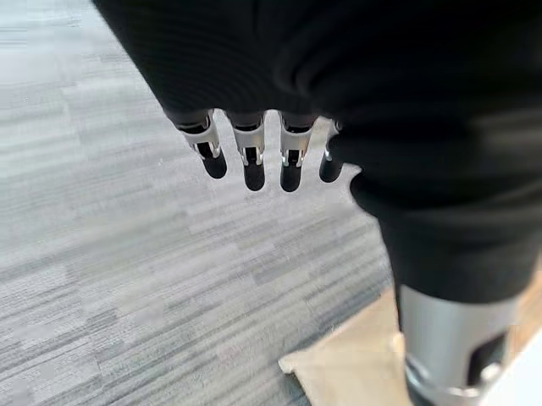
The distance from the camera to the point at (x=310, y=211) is 73.2 cm.
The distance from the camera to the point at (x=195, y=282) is 57.9 cm.
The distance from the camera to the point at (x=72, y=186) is 60.4 cm.
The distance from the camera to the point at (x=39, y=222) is 55.5 cm.
